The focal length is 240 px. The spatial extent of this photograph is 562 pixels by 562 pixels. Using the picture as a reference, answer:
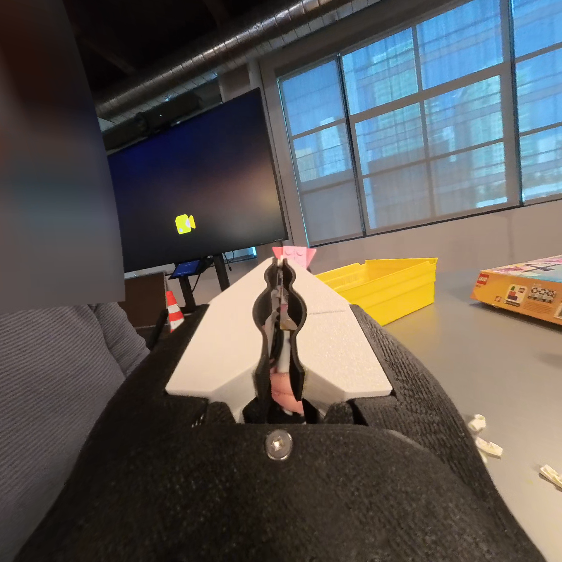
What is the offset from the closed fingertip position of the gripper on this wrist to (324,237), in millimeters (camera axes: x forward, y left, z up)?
(2911, -565, 547)

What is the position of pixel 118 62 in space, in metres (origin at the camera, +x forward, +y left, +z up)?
(2.427, 1.676, 2.249)

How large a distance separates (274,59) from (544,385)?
12.036ft

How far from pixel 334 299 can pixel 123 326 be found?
0.379m

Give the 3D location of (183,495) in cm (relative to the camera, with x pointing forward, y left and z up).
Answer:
(4.3, 1.8, -3.9)

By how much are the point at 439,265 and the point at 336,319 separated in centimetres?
316.0

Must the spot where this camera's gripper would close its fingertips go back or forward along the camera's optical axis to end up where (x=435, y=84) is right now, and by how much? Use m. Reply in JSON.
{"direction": "forward", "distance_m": 2.332}

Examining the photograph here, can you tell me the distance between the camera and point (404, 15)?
237.7 cm

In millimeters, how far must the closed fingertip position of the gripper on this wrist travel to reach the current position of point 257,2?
3471

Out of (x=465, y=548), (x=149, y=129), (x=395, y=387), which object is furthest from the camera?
(x=149, y=129)

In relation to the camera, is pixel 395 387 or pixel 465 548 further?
pixel 395 387

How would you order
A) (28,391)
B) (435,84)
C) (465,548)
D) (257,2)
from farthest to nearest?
(435,84)
(257,2)
(28,391)
(465,548)

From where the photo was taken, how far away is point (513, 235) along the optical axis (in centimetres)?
245.7

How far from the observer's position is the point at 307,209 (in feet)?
10.052

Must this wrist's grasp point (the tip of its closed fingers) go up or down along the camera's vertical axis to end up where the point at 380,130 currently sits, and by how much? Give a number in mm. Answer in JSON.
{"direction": "up", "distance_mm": 1705}

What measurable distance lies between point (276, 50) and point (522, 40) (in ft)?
7.928

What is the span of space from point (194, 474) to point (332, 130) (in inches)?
133.43

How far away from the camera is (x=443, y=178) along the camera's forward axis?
8.605 feet

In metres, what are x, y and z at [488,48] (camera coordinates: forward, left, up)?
(2.315, -2.042, 2.286)

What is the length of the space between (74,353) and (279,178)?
311.2 cm

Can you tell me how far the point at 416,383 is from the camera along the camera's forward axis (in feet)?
0.218

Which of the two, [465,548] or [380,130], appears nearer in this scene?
[465,548]

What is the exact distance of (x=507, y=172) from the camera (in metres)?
2.457

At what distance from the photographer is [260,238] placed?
5.531 ft

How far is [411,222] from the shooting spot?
9.119 ft

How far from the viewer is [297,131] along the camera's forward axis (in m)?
2.925

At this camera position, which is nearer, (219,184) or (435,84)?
(219,184)
